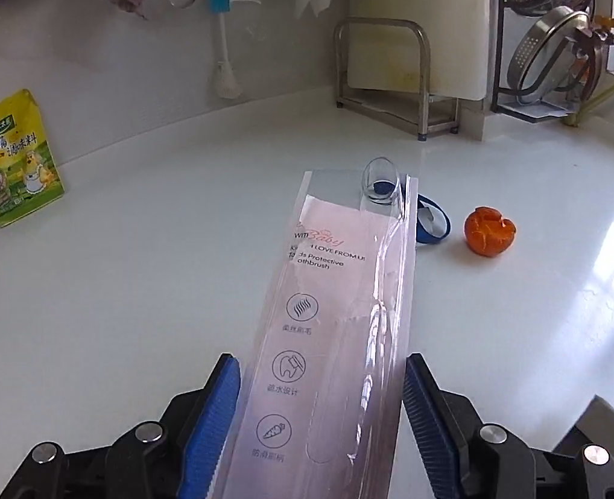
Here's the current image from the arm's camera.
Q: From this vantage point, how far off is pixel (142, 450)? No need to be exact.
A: Around 7 cm.
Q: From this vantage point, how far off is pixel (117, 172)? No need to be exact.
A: Around 50 cm.
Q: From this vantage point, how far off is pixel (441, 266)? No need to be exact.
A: Around 28 cm.
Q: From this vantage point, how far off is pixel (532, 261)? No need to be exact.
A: Around 27 cm.
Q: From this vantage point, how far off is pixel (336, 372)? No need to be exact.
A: Around 12 cm.
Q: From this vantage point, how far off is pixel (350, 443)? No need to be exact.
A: Around 10 cm.
